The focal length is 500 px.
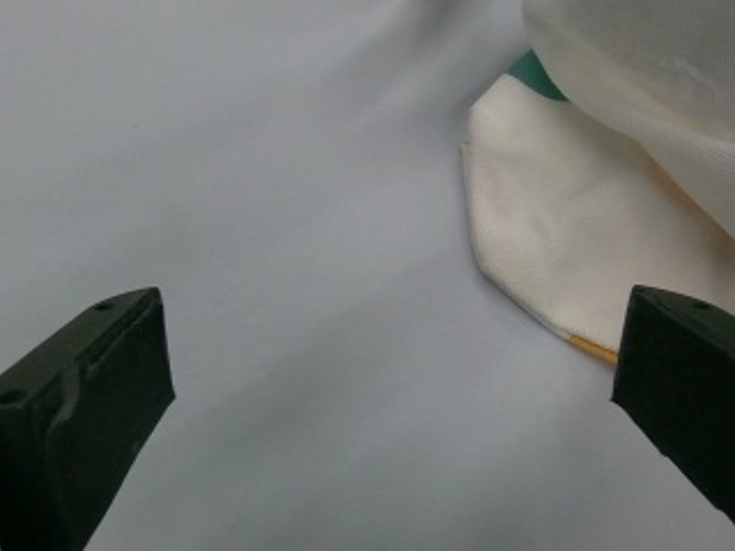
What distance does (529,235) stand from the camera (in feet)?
0.506

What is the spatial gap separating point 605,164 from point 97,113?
0.548 ft

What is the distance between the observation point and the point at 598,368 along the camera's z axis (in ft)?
0.495

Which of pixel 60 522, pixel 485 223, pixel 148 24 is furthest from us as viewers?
pixel 148 24

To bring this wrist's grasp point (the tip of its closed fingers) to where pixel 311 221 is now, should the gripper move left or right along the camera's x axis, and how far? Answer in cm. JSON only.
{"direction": "left", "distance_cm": 2.2}

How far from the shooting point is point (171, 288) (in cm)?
14.9

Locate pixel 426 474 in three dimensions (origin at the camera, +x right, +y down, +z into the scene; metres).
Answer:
(0.016, 0.055, 0.139)

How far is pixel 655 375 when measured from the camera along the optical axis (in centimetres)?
8.6

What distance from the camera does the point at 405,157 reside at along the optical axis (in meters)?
0.168

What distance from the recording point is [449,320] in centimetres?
15.2

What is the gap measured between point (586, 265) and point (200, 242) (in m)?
0.119

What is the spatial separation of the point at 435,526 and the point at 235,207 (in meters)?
0.111

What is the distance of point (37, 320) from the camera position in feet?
0.468

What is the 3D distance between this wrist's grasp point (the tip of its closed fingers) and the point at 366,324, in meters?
0.037

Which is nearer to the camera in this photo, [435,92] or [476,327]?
[476,327]

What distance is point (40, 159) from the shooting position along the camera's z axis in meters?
0.158

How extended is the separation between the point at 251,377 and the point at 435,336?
0.182ft

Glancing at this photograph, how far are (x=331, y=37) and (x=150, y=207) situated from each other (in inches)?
3.53

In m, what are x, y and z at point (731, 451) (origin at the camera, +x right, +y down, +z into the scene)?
(0.051, 0.025, 0.072)

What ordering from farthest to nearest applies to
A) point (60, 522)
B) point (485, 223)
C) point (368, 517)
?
point (485, 223)
point (368, 517)
point (60, 522)

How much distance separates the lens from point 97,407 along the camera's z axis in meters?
0.069

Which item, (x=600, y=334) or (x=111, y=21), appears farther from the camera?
(x=111, y=21)

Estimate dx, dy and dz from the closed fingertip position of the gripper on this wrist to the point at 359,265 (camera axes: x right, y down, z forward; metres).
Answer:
(-0.006, -0.011, 0.042)

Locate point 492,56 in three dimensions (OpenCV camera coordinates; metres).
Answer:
(0.046, -0.080, 0.185)

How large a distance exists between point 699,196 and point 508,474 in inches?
3.61

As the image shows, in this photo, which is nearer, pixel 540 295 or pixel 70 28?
pixel 540 295

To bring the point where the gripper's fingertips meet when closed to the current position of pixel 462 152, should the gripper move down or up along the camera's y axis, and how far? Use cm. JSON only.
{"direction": "up", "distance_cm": 4.8}
